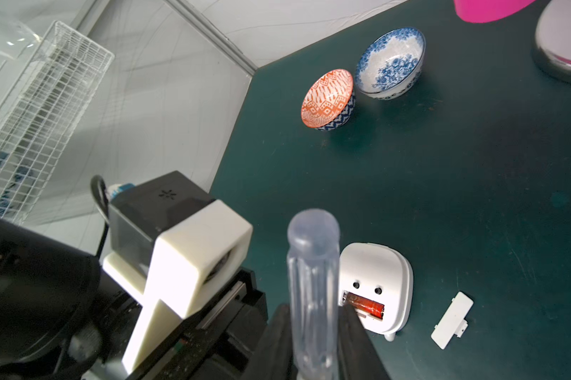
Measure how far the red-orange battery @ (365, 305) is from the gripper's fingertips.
The gap is 22.4 cm.
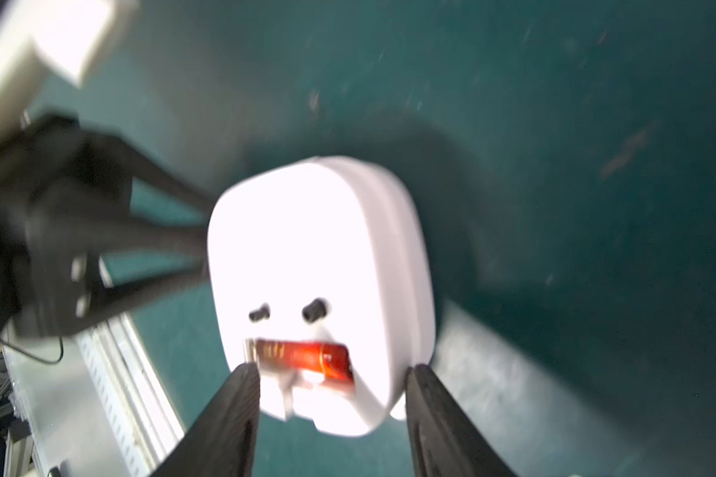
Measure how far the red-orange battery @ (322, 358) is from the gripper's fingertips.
The gap is 2.0 cm.
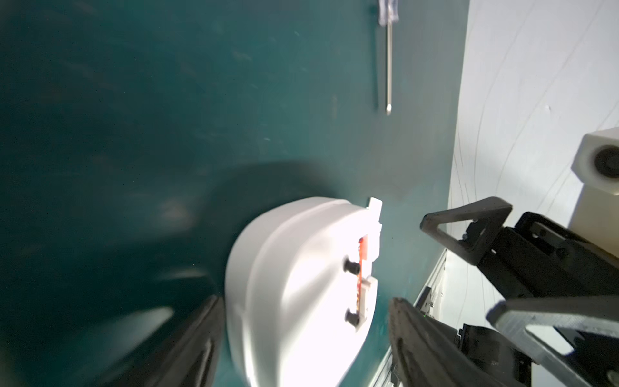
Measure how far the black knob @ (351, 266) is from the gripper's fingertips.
The gap is 3.2 cm.
